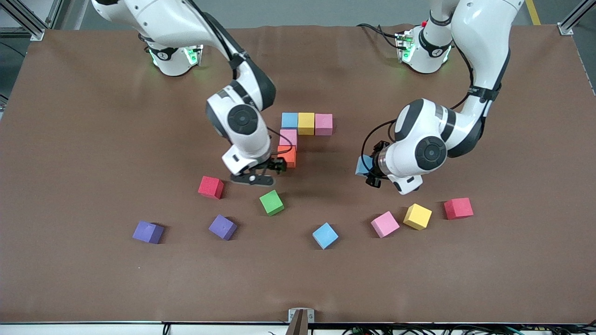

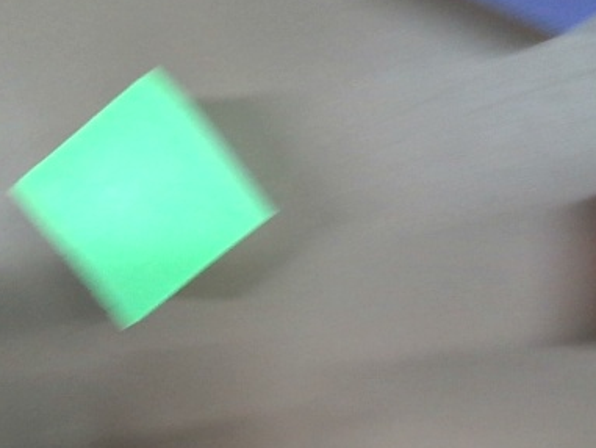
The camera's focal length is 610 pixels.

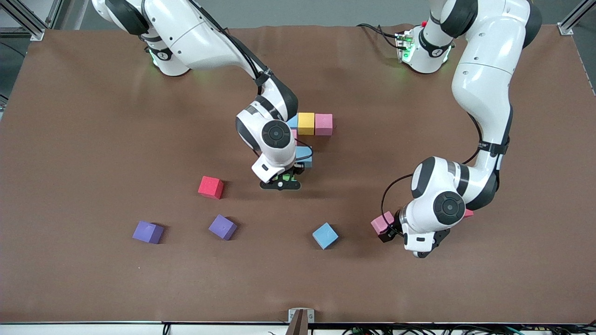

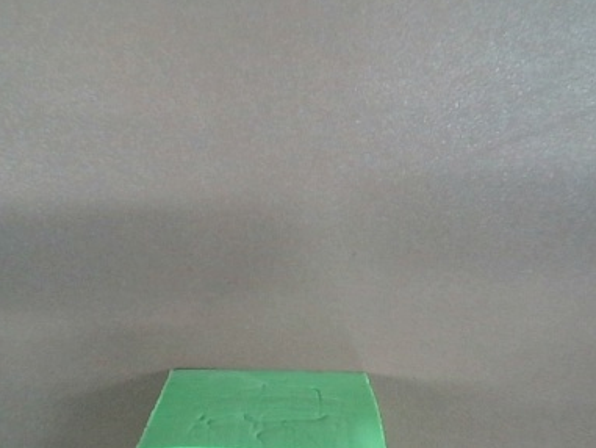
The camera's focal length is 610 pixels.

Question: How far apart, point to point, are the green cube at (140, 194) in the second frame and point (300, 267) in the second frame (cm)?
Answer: 8.5 centimeters.

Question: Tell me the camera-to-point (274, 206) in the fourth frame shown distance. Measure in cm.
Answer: 18.7 centimeters.

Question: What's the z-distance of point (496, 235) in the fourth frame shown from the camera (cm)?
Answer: 18.9 centimeters.

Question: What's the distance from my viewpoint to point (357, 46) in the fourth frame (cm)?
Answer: 18.4 centimeters.

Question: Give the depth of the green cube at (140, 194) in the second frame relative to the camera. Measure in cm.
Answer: 20.5 centimeters.

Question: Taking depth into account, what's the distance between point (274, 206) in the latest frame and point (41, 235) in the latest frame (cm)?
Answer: 7.3 centimeters.

